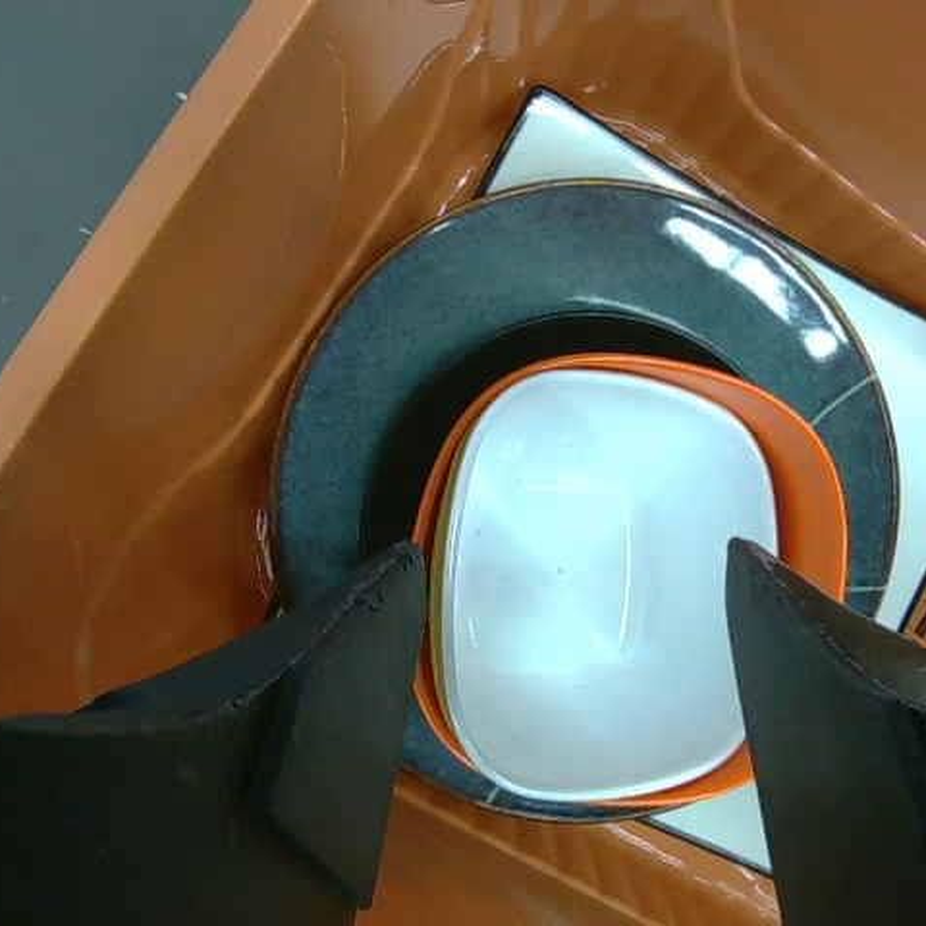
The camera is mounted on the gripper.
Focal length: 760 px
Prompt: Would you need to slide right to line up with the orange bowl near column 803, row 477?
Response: Yes

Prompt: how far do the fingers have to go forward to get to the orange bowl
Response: The orange bowl is 46 mm ahead.

